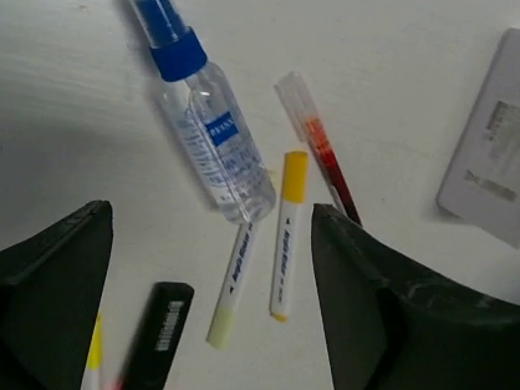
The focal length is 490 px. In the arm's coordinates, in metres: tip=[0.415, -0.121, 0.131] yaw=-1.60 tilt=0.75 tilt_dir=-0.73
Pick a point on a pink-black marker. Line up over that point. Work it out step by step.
Pink-black marker: pixel (157, 340)
Spot straight below the gripper: (103, 129)
Offset right in the picture ≈ 0.019 m
Offset up in the picture ≈ -0.129 m
Picture right, in the arm's axes = (cos(yaw), sin(yaw)) = (cos(-1.60), sin(-1.60)) = (-0.029, -1.000)
Picture up, in the arm's axes = (-sin(yaw), cos(yaw)) = (1.000, -0.029)
Move = offset right * picture right + offset up * picture up = 0.019 * (-0.029, -1.000) + (-0.129) * (1.000, -0.029) = (-0.130, -0.015) m
New position = tip + move = (0.415, -0.121) + (-0.130, -0.015) = (0.285, -0.136) m
Length of the move = sqrt((-0.130)^2 + (-0.015)^2) = 0.131 m
Lined up before moving (within 0.02 m)? 0.131 >= 0.02, so no
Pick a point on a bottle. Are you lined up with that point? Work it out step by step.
Bottle: pixel (195, 96)
Spot straight below the gripper: (103, 129)
Offset right in the picture ≈ 0.036 m
Offset up in the picture ≈ 0.017 m
Picture right, in the arm's axes = (cos(yaw), sin(yaw)) = (cos(-1.60), sin(-1.60)) = (-0.029, -1.000)
Picture up, in the arm's axes = (-sin(yaw), cos(yaw)) = (1.000, -0.029)
Move = offset right * picture right + offset up * picture up = 0.036 * (-0.029, -1.000) + 0.017 * (1.000, -0.029) = (0.016, -0.036) m
New position = tip + move = (0.415, -0.121) + (0.016, -0.036) = (0.431, -0.157) m
Length of the move = sqrt(0.016^2 + (-0.036)^2) = 0.039 m
Lined up (within 0.02 m)? 0.039 >= 0.02, so no
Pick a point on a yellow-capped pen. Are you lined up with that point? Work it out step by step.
Yellow-capped pen: pixel (295, 165)
Spot straight below the gripper: (103, 129)
Offset right in the picture ≈ 0.111 m
Offset up in the picture ≈ -0.036 m
Picture right, in the arm's axes = (cos(yaw), sin(yaw)) = (cos(-1.60), sin(-1.60)) = (-0.029, -1.000)
Picture up, in the arm's axes = (-sin(yaw), cos(yaw)) = (1.000, -0.029)
Move = offset right * picture right + offset up * picture up = 0.111 * (-0.029, -1.000) + (-0.036) * (1.000, -0.029) = (-0.039, -0.110) m
New position = tip + move = (0.415, -0.121) + (-0.039, -0.110) = (0.376, -0.231) m
Length of the move = sqrt((-0.039)^2 + (-0.110)^2) = 0.117 m
Lined up (within 0.02 m)? 0.117 >= 0.02, so no
